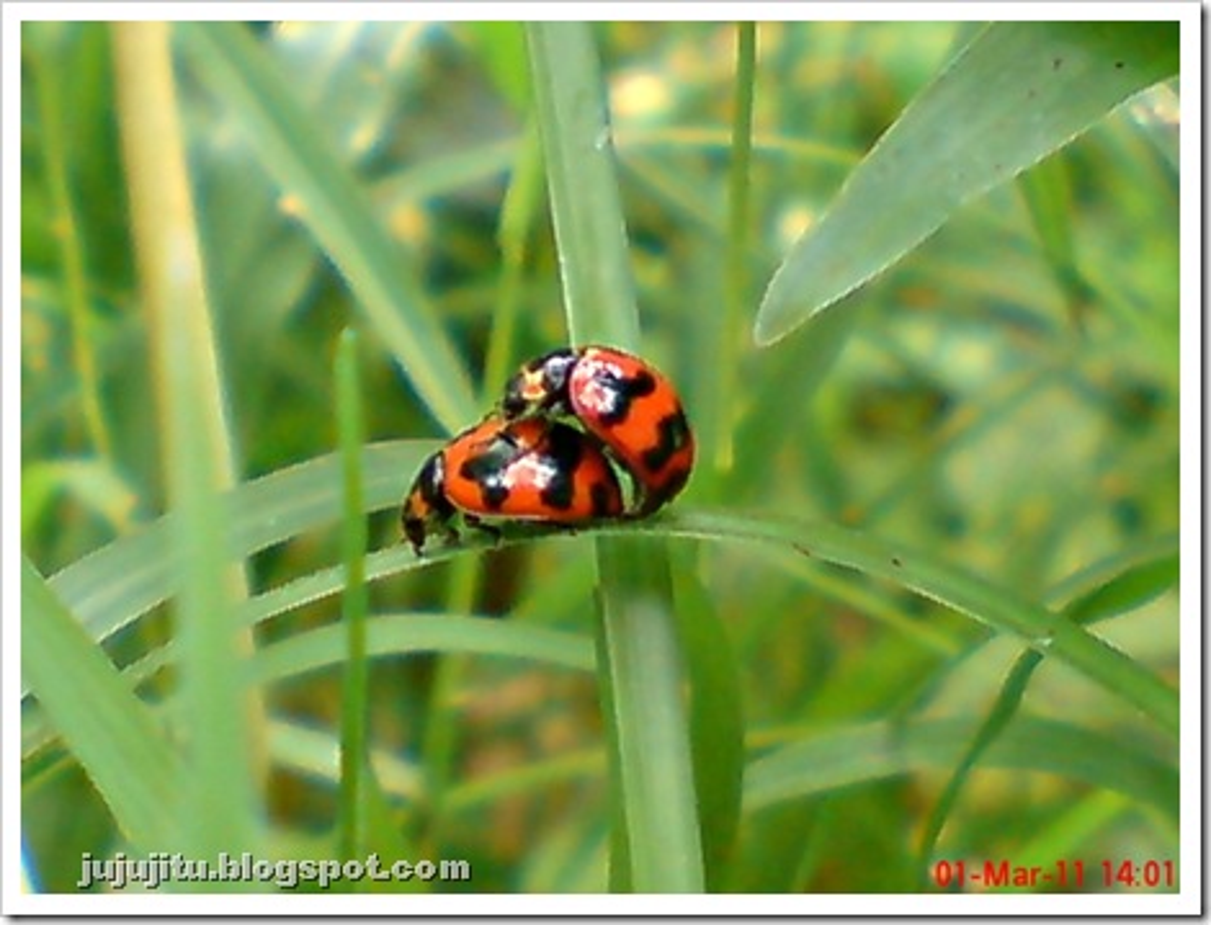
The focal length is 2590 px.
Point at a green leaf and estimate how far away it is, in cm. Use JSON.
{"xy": [946, 751], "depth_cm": 7.5}
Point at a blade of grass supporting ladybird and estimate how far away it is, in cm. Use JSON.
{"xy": [619, 557], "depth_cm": 7.0}
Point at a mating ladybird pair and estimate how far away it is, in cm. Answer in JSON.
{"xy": [560, 449], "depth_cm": 7.8}
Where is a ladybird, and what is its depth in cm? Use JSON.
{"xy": [511, 480], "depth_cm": 7.6}
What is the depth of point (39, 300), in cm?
9.5
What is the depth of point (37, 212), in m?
0.10
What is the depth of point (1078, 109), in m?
0.07
